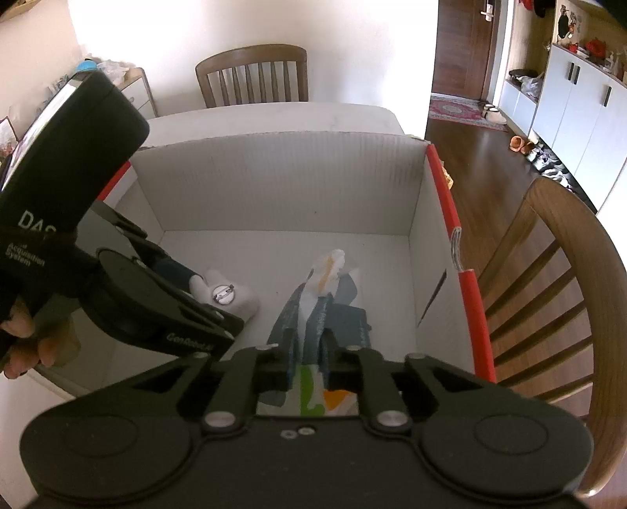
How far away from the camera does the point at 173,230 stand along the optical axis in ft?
1.02

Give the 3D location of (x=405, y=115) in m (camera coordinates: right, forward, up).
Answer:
(0.438, 1.132, 0.684)

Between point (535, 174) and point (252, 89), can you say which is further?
point (535, 174)

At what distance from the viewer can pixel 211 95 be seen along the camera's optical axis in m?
1.01

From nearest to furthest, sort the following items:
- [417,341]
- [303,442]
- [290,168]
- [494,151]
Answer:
[303,442], [417,341], [290,168], [494,151]

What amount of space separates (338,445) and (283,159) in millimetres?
220

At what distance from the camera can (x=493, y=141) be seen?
1.82 m

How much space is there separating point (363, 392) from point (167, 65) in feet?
4.79

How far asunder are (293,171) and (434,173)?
0.379 ft

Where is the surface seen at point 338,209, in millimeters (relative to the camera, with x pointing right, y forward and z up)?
(28, 263, 53)

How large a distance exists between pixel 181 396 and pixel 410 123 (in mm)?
1387

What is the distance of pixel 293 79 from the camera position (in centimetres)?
98.4

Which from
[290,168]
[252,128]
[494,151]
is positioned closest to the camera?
[290,168]

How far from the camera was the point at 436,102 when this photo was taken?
7.026 ft

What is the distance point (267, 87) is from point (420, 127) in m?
0.71

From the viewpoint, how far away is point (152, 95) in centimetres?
108.7

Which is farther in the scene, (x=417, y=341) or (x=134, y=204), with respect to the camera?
(x=134, y=204)

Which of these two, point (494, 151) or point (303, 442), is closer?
point (303, 442)

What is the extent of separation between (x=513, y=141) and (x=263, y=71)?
1986mm

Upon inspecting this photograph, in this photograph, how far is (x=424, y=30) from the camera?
0.79 metres

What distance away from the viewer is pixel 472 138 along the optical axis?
1.83m

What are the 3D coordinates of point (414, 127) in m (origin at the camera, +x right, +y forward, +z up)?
(0.494, 1.172, 0.648)

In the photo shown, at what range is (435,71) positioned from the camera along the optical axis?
6.772 ft
